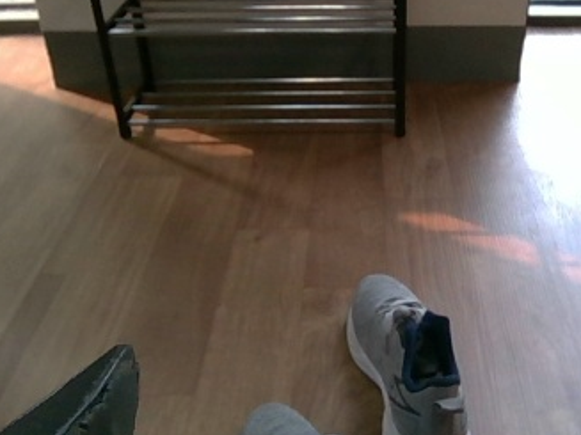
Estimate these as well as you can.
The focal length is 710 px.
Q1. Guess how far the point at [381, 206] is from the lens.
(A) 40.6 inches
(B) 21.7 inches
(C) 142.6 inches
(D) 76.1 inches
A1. (A)

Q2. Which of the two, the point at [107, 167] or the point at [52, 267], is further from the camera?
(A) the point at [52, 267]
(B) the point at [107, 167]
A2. (B)

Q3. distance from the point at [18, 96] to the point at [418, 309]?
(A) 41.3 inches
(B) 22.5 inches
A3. (A)

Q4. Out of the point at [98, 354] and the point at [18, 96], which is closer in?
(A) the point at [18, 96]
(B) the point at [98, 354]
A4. (B)

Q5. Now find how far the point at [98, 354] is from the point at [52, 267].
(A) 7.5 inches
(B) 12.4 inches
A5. (A)

